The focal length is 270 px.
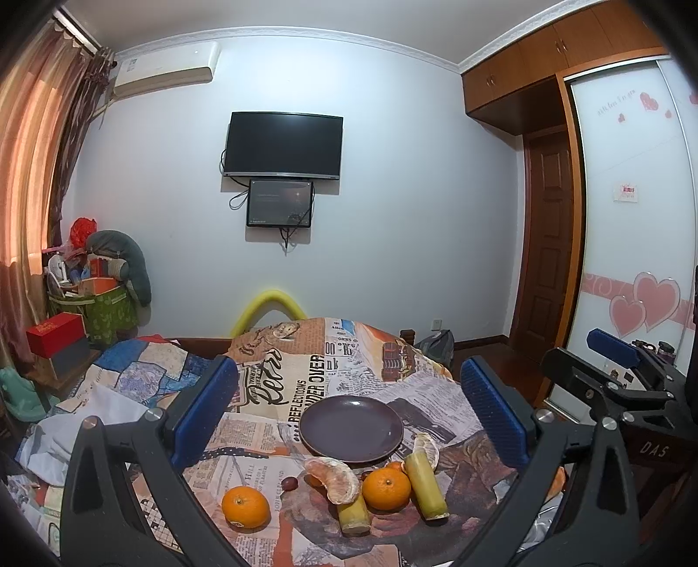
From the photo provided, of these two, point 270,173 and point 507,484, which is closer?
point 507,484

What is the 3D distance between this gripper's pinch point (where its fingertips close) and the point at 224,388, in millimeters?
63

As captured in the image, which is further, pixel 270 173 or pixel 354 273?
pixel 354 273

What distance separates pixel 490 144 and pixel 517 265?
3.768 ft

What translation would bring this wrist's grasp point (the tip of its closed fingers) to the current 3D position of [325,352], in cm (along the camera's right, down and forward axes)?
(-7.6, 18.4, 68.1)

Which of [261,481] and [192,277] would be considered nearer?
[261,481]

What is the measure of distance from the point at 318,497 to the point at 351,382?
383 millimetres

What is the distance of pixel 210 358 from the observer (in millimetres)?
1005

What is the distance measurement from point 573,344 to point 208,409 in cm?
162.5

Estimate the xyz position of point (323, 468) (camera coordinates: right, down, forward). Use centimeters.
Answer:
(-3.7, 26.2, 30.9)

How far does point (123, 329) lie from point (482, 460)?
6.262 feet

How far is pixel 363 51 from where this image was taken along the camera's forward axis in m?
1.51

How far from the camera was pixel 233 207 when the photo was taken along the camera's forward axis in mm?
1533

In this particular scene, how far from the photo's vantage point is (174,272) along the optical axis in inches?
58.69

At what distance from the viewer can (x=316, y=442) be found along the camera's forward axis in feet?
1.34

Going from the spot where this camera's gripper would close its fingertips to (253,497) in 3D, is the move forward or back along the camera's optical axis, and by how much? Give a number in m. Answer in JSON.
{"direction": "forward", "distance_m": 0.106}

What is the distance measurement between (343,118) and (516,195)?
5.681 ft

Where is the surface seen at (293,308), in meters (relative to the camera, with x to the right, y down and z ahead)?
(-0.366, 0.176, 1.725)

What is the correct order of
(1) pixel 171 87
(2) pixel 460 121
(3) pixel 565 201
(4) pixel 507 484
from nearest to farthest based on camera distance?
(4) pixel 507 484 < (1) pixel 171 87 < (3) pixel 565 201 < (2) pixel 460 121

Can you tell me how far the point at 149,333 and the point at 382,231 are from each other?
1829mm

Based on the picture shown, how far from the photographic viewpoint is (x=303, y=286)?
1745mm

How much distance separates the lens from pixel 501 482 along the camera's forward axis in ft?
0.96

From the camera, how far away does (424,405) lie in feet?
1.77

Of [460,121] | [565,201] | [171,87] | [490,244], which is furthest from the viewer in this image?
[490,244]

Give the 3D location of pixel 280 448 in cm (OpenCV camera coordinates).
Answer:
(-11.9, 28.5, 38.4)

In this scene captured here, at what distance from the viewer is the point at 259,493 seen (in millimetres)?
253

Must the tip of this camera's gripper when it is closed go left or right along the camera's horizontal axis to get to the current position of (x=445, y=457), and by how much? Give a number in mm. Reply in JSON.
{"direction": "right", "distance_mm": 167}
